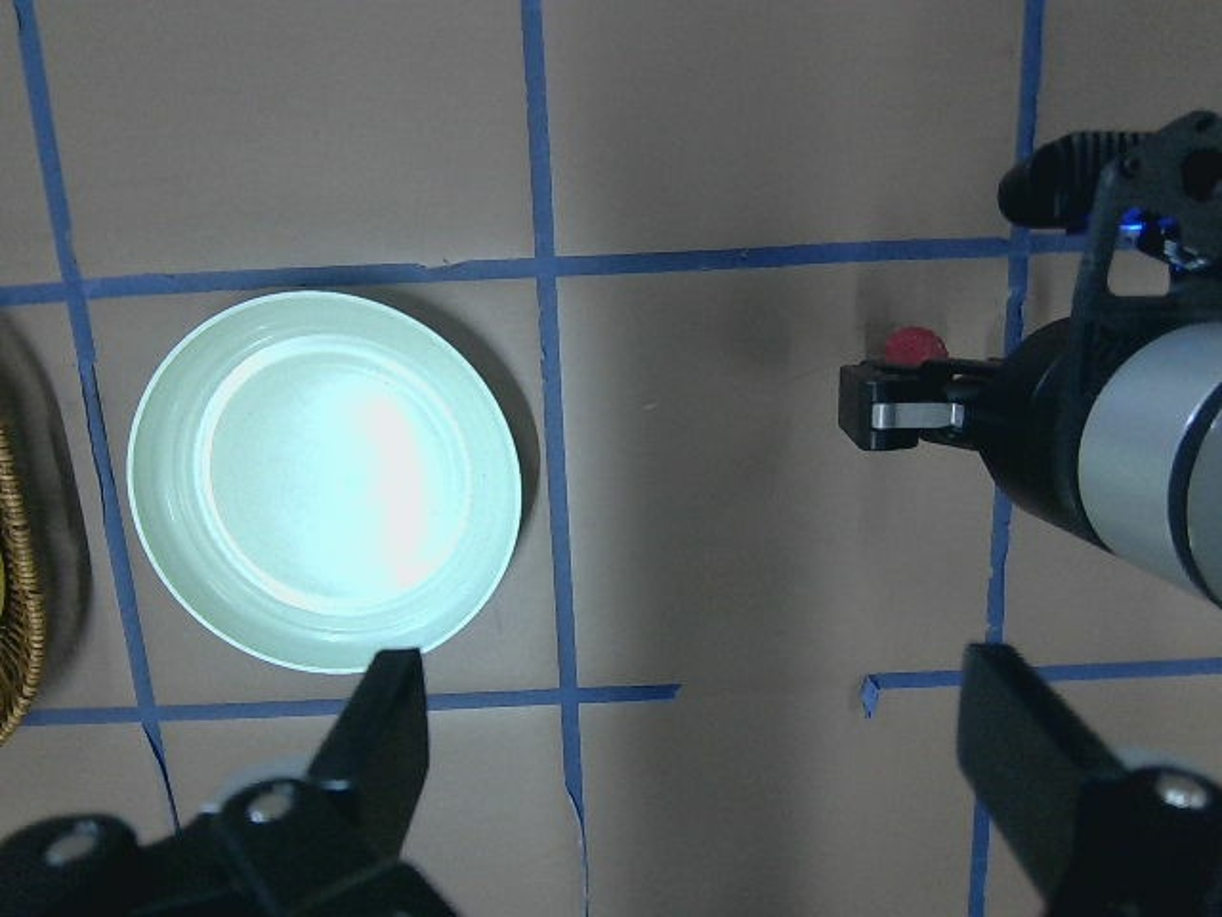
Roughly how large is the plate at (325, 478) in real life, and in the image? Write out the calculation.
Real size ~ 19.8 cm
Opposite edges: (128, 481), (520, 481)
Size in the image = 520 - 128 = 392 px
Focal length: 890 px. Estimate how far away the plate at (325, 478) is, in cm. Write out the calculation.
Distance from the camera = focal length * real size / size in the image = 890 * 19.8 / 392 = 45.0 cm
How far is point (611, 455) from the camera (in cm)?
47.4
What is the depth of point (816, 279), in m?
0.453
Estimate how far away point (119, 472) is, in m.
0.473
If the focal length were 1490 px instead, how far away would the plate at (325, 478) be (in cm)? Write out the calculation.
Distance from the camera = focal length * real size / size in the image = 1490 * 19.8 / 392 = 75.3 cm
